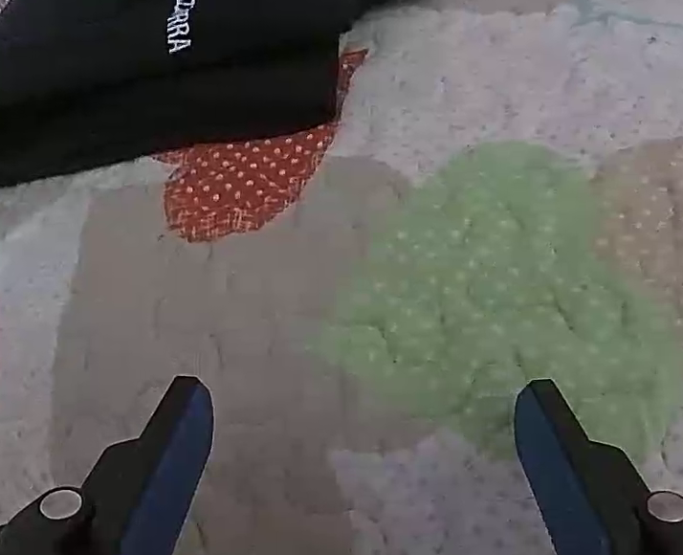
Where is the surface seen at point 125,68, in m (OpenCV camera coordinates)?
(-0.075, -0.071, 0.184)

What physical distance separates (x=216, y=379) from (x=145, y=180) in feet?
0.277

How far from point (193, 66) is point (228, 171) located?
0.038 meters

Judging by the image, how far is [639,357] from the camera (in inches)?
4.92

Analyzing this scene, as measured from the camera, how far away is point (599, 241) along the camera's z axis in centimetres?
14.3

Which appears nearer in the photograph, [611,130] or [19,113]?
[611,130]

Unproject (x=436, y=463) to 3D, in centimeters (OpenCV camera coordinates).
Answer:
(2.1, 4.2, 12.6)

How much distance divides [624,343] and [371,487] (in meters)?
0.068

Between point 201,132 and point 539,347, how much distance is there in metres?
0.133

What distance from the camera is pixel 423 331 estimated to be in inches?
5.62

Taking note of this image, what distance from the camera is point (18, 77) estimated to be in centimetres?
19.0

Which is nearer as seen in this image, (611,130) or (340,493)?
(340,493)

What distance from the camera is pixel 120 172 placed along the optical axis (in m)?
0.202

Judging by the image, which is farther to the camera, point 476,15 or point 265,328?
point 476,15

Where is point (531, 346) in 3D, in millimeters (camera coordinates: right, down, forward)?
(45, 17, 133)

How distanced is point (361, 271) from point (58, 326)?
0.097 metres

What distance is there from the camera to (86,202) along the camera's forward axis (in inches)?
7.82

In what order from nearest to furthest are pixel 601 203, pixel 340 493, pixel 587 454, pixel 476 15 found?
pixel 587 454, pixel 340 493, pixel 601 203, pixel 476 15

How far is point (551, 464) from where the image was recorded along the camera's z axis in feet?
0.304

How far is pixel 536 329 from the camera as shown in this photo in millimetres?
135

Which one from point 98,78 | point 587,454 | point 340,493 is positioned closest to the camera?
point 587,454

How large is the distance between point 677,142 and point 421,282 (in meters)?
0.092

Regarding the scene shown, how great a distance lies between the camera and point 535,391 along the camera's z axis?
10.7cm
